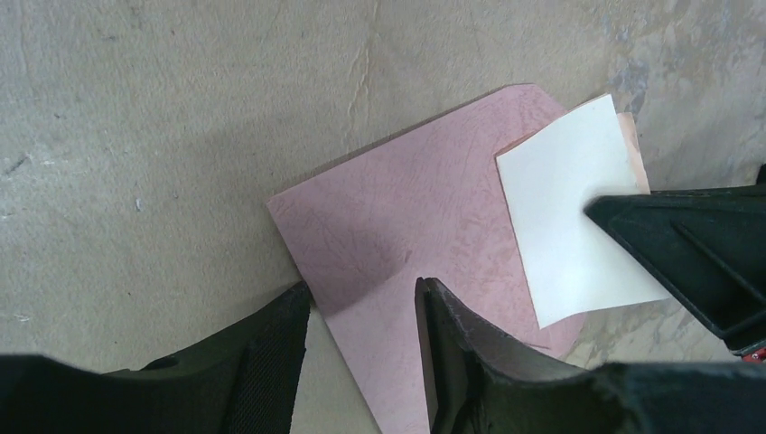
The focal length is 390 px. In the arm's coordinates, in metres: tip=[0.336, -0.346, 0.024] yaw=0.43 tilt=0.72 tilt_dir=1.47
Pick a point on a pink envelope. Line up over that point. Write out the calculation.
Pink envelope: at (397, 219)
Spot straight below the gripper: (356, 273)
Error right in the picture ≈ 0.019 m
Error up in the picture ≈ 0.021 m
Picture right, in the arm's axes = (cos(yaw), sin(yaw)) = (cos(0.43), sin(0.43)) = (0.909, 0.417)
Picture up, in the arm's axes = (-sin(yaw), cos(yaw)) = (-0.417, 0.909)
Move = error right · picture right + error up · picture up = 0.019 · (0.909, 0.417) + 0.021 · (-0.417, 0.909) = (0.009, 0.027) m
New position = tip + move = (0.336, -0.346) + (0.009, 0.027) = (0.345, -0.319) m
Distance to move = √(0.009² + 0.027²) = 0.028 m
Lined up before moving (within 0.02 m)? 0.028 ≥ 0.02, so no
